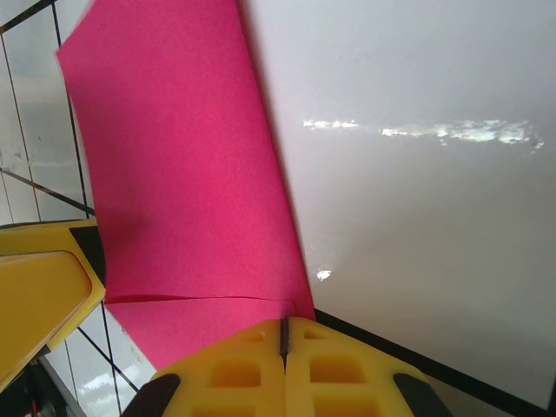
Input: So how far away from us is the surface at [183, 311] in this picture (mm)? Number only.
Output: 122
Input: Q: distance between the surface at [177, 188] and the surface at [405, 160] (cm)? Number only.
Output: 7.0
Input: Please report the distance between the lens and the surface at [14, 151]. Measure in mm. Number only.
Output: 262
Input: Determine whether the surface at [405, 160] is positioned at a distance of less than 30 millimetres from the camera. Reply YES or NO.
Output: NO
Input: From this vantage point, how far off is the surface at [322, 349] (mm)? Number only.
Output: 72
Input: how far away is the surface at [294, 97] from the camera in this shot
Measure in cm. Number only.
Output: 7.8
